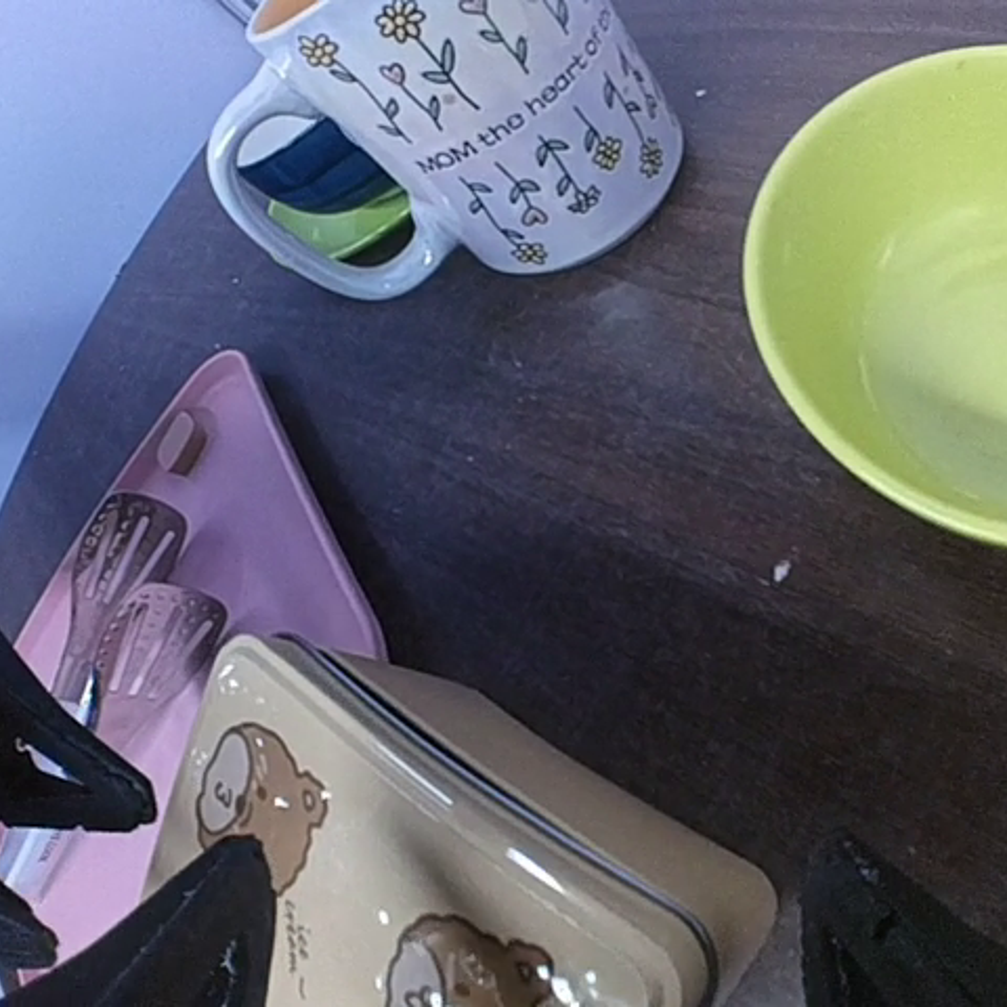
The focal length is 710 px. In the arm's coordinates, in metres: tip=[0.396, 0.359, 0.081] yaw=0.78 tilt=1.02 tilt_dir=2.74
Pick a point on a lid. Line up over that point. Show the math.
Lid: at (424, 886)
Spot straight below the gripper: (539, 880)
Error right in the picture ≈ -0.021 m
Error up in the picture ≈ -0.002 m
Picture right, in the arm's axes = (cos(yaw), sin(yaw)) = (cos(0.78), sin(0.78)) = (0.711, 0.703)
Picture up, in the arm's axes = (-sin(yaw), cos(yaw)) = (-0.703, 0.711)
Move = error right · picture right + error up · picture up = -0.021 · (0.711, 0.703) + (-0.002) · (-0.703, 0.711) = (-0.014, -0.016) m
Target = tip + move = (0.396, 0.359) + (-0.014, -0.016) = (0.382, 0.343) m
Length of the move = √((-0.014)² + (-0.016)²) = 0.021 m
Lined up before the move (within 0.02 m)? 0.021 ≥ 0.02, so no
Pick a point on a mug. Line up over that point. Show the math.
Mug: at (519, 116)
Spot straight below the gripper: (539, 880)
Error right in the picture ≈ 0.003 m
Error up in the picture ≈ 0.170 m
Picture right, in the arm's axes = (cos(yaw), sin(yaw)) = (cos(0.78), sin(0.78)) = (0.711, 0.703)
Picture up, in the arm's axes = (-sin(yaw), cos(yaw)) = (-0.703, 0.711)
Move = error right · picture right + error up · picture up = 0.003 · (0.711, 0.703) + 0.170 · (-0.703, 0.711) = (-0.117, 0.123) m
Target = tip + move = (0.396, 0.359) + (-0.117, 0.123) = (0.279, 0.482) m
Length of the move = √((-0.117)² + 0.123²) = 0.170 m
Lined up before the move (within 0.02 m)? 0.170 ≥ 0.02, so no
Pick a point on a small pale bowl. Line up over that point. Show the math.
Small pale bowl: at (966, 236)
Spot straight below the gripper: (539, 880)
Error right in the picture ≈ 0.096 m
Error up in the picture ≈ 0.126 m
Picture right, in the arm's axes = (cos(yaw), sin(yaw)) = (cos(0.78), sin(0.78)) = (0.711, 0.703)
Picture up, in the arm's axes = (-sin(yaw), cos(yaw)) = (-0.703, 0.711)
Move = error right · picture right + error up · picture up = 0.096 · (0.711, 0.703) + 0.126 · (-0.703, 0.711) = (-0.020, 0.157) m
Target = tip + move = (0.396, 0.359) + (-0.020, 0.157) = (0.376, 0.516) m
Length of the move = √((-0.020)² + 0.157²) = 0.158 m
Lined up before the move (within 0.02 m)? 0.158 ≥ 0.02, so no
